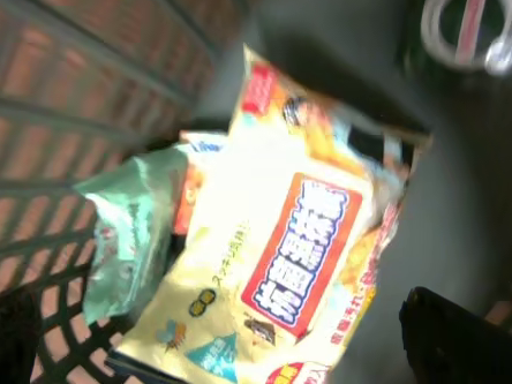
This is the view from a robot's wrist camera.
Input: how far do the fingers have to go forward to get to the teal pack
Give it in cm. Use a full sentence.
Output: Moving straight along its axis, the tool tip reaches the level of the teal pack after 12 cm.
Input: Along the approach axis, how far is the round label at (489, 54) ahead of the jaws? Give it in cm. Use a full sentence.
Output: Along where the gripper points, the separation between its tips and the round label at (489, 54) is 15 cm.
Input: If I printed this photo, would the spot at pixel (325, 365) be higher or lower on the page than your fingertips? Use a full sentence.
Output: The spot at pixel (325, 365) is lower in the photo.
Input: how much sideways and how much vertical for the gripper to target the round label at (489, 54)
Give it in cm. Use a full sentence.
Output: To point right at the round label at (489, 54), I need to shift 16 cm right and 4 cm up.
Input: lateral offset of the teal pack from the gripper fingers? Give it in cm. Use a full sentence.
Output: Laterally, the teal pack lies away from the gripper tips by 5 cm left.
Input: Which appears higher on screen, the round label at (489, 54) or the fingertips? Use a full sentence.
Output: In the photo, the round label at (489, 54) appears higher than the fingertips.
